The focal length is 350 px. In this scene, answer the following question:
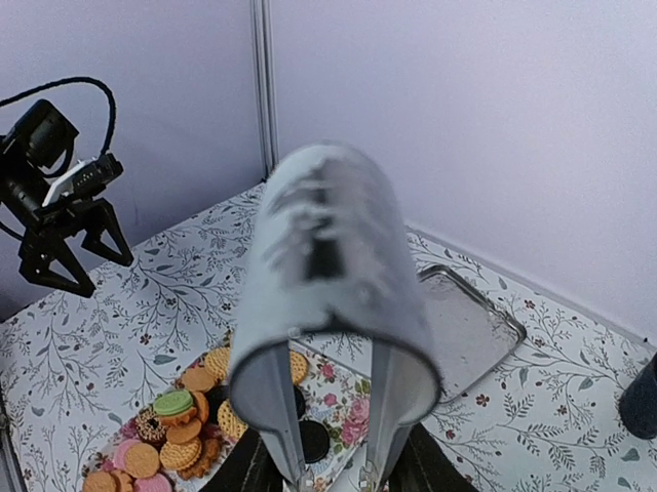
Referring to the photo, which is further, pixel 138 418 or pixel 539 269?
pixel 539 269

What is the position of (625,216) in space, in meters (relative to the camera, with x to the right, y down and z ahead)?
(0.414, -0.038, 0.367)

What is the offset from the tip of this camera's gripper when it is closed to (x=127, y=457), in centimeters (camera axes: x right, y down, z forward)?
(-20.9, 16.8, 17.8)

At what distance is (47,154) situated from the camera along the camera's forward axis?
30.2 cm

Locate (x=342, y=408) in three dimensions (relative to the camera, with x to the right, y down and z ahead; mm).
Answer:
(14, 178, 350)

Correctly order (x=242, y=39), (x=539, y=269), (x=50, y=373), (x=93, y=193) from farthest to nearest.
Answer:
(x=242, y=39) → (x=539, y=269) → (x=50, y=373) → (x=93, y=193)

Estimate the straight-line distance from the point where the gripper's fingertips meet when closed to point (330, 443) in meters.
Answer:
0.269

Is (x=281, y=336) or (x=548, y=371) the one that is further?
(x=548, y=371)

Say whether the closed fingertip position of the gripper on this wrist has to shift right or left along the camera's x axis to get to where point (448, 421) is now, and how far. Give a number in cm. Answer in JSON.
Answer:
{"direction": "right", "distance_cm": 12.8}

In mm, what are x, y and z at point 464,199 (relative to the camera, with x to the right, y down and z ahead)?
(225, -74, 552)

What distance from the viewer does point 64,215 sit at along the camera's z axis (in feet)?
0.990

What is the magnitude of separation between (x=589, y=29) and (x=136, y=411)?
72.9 cm

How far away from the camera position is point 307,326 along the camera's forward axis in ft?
0.145

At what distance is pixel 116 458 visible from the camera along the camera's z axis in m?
0.275

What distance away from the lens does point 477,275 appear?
524mm

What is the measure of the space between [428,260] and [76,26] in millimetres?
723

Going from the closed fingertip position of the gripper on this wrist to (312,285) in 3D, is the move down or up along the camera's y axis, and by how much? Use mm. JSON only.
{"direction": "up", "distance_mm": 46}

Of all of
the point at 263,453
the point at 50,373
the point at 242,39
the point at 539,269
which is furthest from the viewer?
the point at 242,39

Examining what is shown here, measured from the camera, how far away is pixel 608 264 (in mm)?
412

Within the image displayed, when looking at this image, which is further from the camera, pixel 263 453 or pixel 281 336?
pixel 263 453

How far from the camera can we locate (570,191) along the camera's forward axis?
418 millimetres

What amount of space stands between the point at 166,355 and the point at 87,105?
453mm

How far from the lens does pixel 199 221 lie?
66.1 cm

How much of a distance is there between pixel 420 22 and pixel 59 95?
609mm

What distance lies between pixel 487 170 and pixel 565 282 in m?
0.224

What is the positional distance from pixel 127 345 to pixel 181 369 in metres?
0.098

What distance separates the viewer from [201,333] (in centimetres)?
43.8
